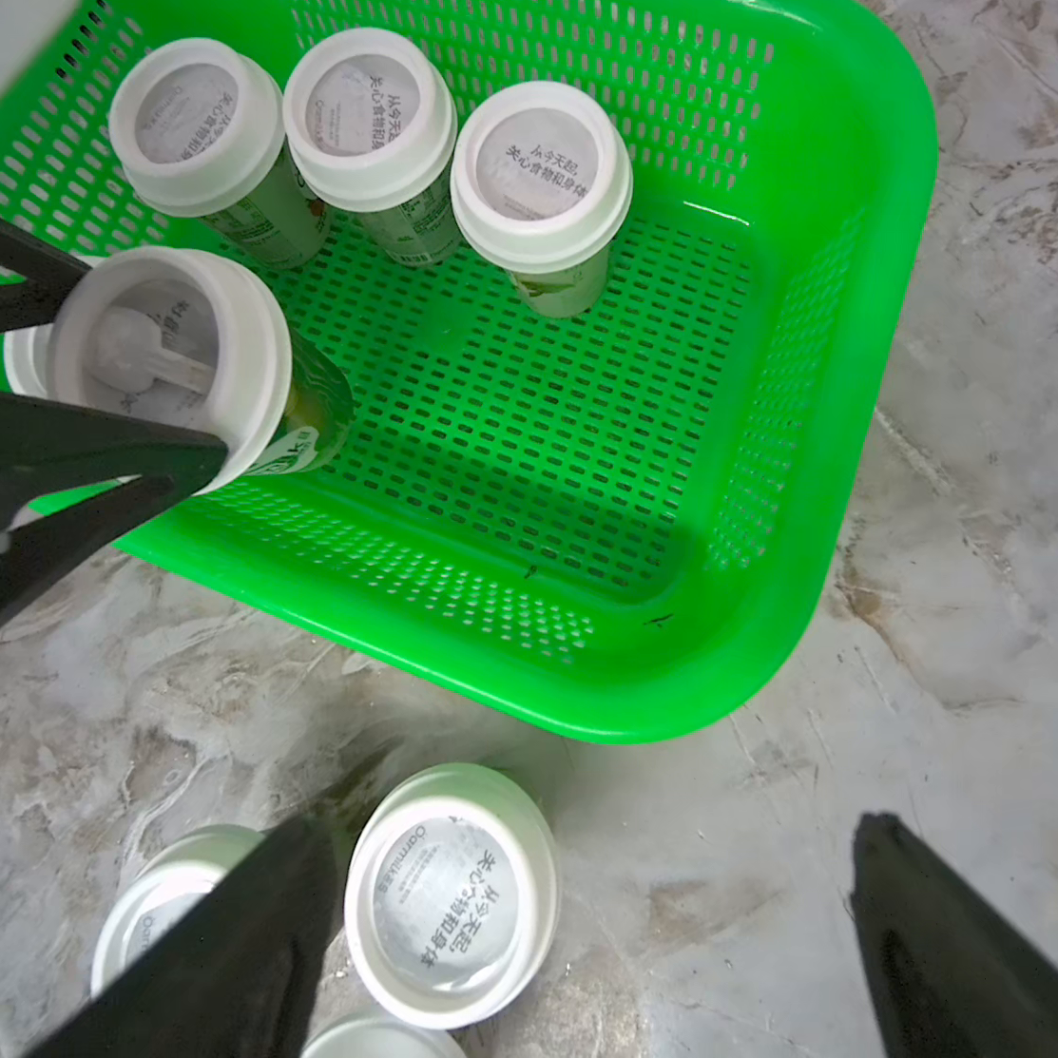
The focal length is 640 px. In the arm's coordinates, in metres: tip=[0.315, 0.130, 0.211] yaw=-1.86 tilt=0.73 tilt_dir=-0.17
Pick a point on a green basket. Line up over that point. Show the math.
Green basket: pixel (565, 529)
Where the gripper would land: (642, 727)
Error right in the picture: about -0.035 m
Error up in the picture: about 0.081 m
Picture right, in the arm's axes = (cos(yaw), sin(yaw)) = (cos(-1.86), sin(-1.86)) = (-0.285, -0.958)
Picture up, in the arm's axes = (-sin(yaw), cos(yaw)) = (0.958, -0.285)
Move = error right * picture right + error up * picture up = -0.035 * (-0.285, -0.958) + 0.081 * (0.958, -0.285) = (0.088, 0.010) m
Goal = tip + move = (0.315, 0.130) + (0.088, 0.010) = (0.403, 0.140) m
Distance to move = sqrt(0.088^2 + 0.010^2) = 0.089 m
Lined up before moving (within 0.02 m)? 0.089 >= 0.02, so no
